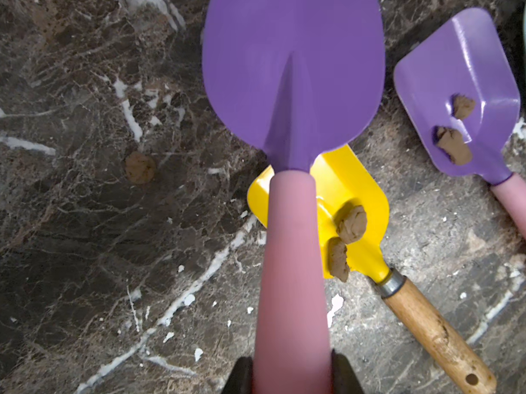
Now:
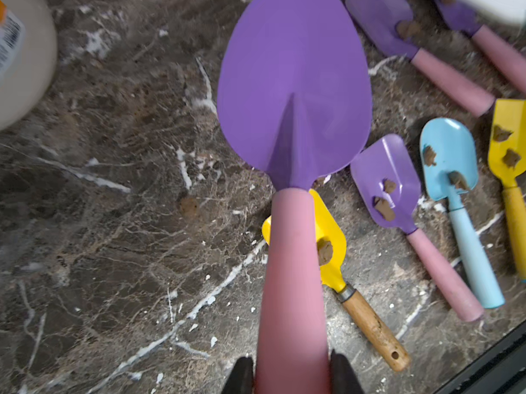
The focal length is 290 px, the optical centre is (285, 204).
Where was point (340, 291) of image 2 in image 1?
[382, 281]
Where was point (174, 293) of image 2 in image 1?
[137, 293]
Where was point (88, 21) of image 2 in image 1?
out of view
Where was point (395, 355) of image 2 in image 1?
[471, 379]
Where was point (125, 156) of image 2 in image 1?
[41, 99]
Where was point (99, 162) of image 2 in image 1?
[5, 113]
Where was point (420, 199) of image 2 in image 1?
[518, 124]
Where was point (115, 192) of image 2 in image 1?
[35, 157]
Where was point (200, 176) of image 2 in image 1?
[154, 120]
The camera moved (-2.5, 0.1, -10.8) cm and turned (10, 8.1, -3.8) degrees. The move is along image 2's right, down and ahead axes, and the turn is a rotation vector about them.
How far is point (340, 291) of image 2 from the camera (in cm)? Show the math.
Match in image 1: (382, 281)
Lens distortion: small, but non-square pixels can throw off triangulation
Depth: about 29.2 cm
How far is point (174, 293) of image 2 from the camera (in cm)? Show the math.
Match in image 1: (137, 293)
Lens distortion: small, but non-square pixels can throw off triangulation
Depth: about 27.4 cm
